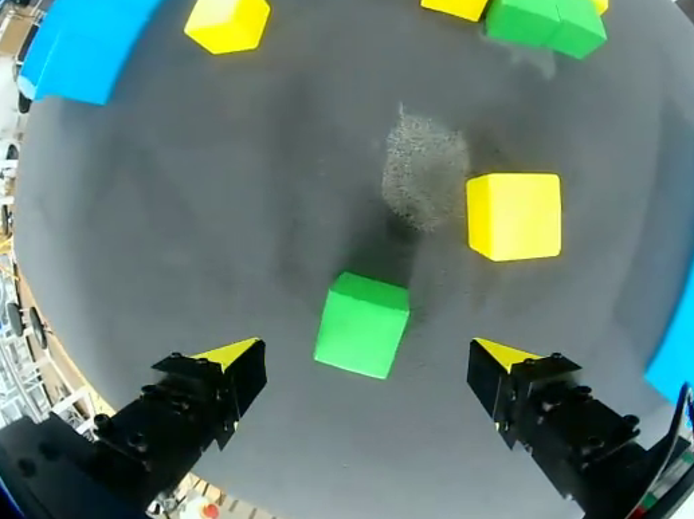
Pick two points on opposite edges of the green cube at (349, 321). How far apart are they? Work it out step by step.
Real size: about 2.8 cm
Edge pixels: (321, 313), (401, 336)
Size in the image = sqrt((401 - 321)^2 + (336 - 313)^2) = 83 px
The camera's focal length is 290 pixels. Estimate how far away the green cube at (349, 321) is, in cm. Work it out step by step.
Depth = focal length * real size / size in the image = 290 * 2.8 / 83 = 9.8 cm
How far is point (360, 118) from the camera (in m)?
0.111
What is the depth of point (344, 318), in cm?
9.2
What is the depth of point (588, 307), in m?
0.115
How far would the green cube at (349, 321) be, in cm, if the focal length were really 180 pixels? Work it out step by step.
Depth = focal length * real size / size in the image = 180 * 2.8 / 83 = 6.1 cm
